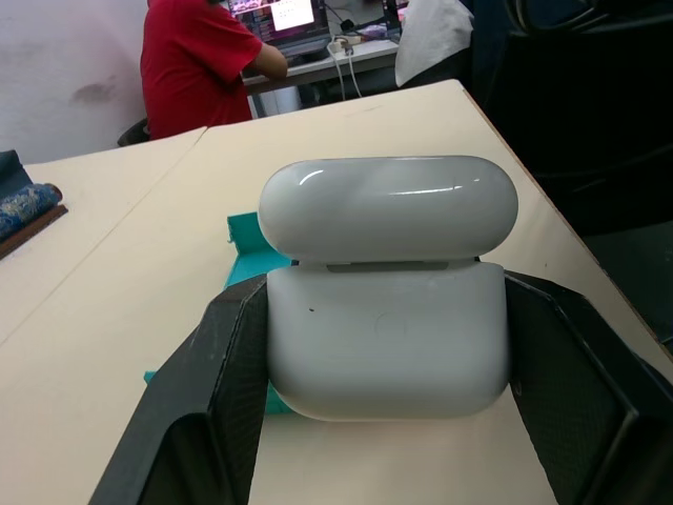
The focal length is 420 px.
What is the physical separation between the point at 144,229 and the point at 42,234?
0.150 meters

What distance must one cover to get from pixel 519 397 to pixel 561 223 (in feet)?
0.764

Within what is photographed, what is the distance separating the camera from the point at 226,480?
64mm

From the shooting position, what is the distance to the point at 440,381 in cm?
7.6

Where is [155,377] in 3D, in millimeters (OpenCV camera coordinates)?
(-27, 19, 63)

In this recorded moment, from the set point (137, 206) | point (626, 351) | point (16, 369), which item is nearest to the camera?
point (626, 351)

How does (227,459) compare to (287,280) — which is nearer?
(227,459)

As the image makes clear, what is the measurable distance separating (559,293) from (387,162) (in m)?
0.041

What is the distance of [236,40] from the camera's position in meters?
0.988

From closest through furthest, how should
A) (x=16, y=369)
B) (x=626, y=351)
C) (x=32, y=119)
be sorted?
(x=626, y=351) < (x=16, y=369) < (x=32, y=119)

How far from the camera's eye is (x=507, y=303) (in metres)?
0.089

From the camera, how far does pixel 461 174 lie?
0.261ft

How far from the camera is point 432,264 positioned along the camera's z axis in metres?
0.084

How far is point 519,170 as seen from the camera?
35.7 cm

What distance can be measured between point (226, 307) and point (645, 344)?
191 mm

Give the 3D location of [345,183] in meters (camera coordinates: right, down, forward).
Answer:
(0.002, -0.014, 0.078)

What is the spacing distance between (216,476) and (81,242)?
43.8cm

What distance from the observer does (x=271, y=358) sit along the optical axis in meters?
0.085

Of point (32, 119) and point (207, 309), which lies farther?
point (32, 119)

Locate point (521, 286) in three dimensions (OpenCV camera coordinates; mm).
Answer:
(38, 6, 84)

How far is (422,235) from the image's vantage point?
0.078 meters
